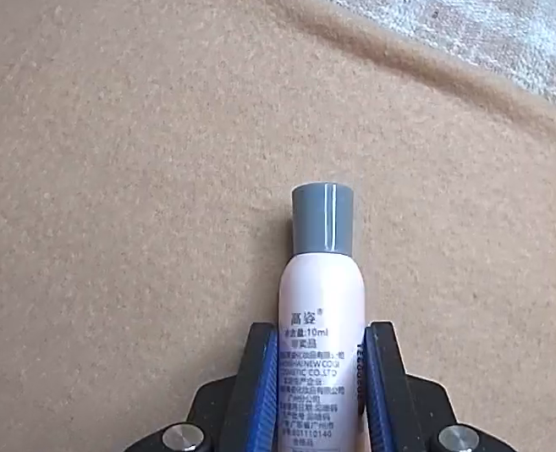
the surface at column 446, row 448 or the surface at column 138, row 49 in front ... the surface at column 446, row 448
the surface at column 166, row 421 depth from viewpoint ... 126 millimetres
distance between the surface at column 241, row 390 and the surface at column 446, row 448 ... 38 millimetres
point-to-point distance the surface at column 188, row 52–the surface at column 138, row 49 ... 16 millimetres
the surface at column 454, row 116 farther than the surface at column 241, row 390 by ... 55 millimetres
